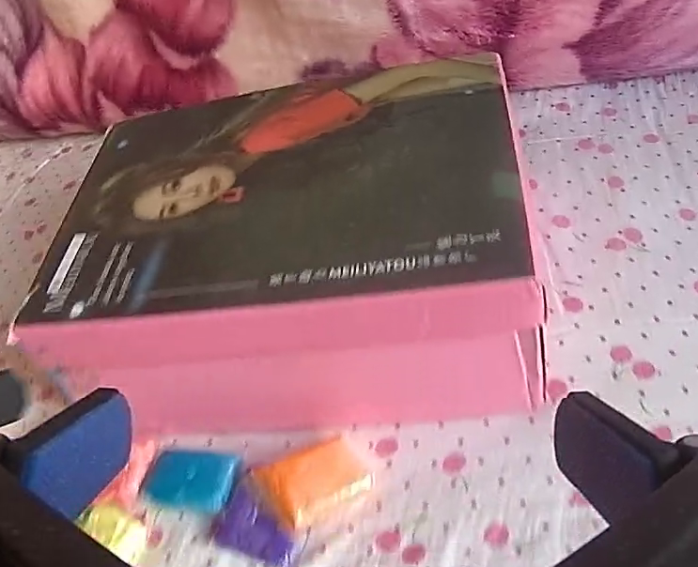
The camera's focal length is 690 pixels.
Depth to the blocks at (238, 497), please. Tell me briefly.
The blocks at (238, 497) appears at a camera distance of 0.369 metres.
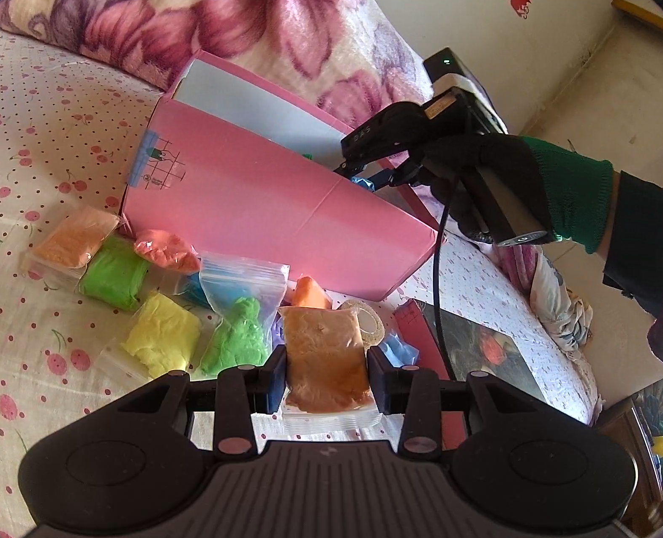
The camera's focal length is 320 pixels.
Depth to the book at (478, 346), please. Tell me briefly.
The book at (478, 346) appears at a camera distance of 0.362 metres.
